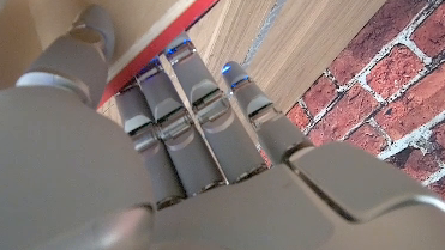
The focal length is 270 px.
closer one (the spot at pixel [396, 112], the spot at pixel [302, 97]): The spot at pixel [396, 112].
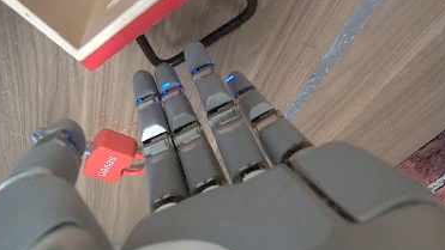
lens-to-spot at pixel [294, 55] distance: 30 cm.
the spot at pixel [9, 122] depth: 31 cm.
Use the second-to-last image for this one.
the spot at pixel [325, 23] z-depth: 41 cm.
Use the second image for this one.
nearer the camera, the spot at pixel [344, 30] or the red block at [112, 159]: The spot at pixel [344, 30].
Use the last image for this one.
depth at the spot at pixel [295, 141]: 11 cm.
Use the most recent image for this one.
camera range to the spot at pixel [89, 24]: 18 cm.
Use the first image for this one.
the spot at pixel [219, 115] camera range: 12 cm.
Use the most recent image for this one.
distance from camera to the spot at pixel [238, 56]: 30 cm.
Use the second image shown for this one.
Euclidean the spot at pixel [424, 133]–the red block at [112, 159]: 46 cm.
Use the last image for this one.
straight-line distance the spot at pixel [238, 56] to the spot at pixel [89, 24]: 16 cm.
